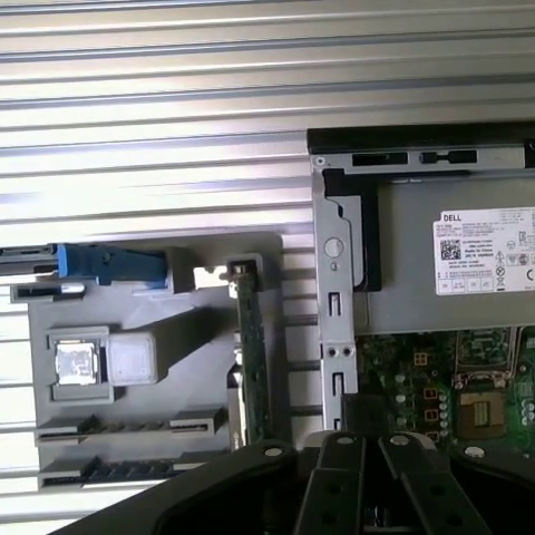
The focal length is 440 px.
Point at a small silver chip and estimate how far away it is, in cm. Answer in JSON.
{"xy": [77, 357], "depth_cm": 36.0}
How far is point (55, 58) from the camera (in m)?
0.375
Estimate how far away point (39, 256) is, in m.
0.224
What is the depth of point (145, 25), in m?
0.375
